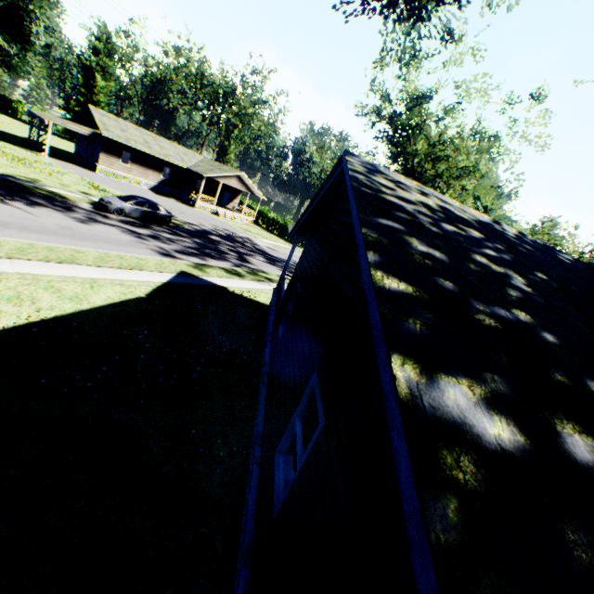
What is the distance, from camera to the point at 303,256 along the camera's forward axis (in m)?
9.89

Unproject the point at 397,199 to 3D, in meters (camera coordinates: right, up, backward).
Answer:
(1.32, 1.28, -3.90)

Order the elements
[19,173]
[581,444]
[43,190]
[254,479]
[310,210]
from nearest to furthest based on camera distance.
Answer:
1. [581,444]
2. [254,479]
3. [310,210]
4. [43,190]
5. [19,173]

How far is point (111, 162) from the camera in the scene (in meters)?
34.8

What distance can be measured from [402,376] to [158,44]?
79.8 meters

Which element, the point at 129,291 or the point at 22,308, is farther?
the point at 129,291

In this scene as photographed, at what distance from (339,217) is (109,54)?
236ft

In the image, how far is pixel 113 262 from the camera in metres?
13.6

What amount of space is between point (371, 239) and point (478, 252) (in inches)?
70.2

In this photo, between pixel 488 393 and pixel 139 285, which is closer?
pixel 488 393

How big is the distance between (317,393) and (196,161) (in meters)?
47.5

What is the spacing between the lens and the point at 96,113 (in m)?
34.5

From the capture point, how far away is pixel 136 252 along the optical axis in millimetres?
16141

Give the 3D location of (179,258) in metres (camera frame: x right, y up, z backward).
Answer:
(-7.17, 2.35, -18.12)

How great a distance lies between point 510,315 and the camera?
90.7 inches

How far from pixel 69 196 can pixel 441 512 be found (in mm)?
26831

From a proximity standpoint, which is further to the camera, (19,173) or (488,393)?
(19,173)

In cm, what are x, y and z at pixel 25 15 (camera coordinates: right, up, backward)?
(-3845, 3989, -4206)

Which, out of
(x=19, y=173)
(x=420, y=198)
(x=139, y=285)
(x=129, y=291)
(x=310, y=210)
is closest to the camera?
(x=420, y=198)

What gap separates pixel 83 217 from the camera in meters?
18.0

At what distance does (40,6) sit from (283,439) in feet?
232

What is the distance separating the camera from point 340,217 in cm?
655

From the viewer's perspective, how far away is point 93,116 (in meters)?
35.6
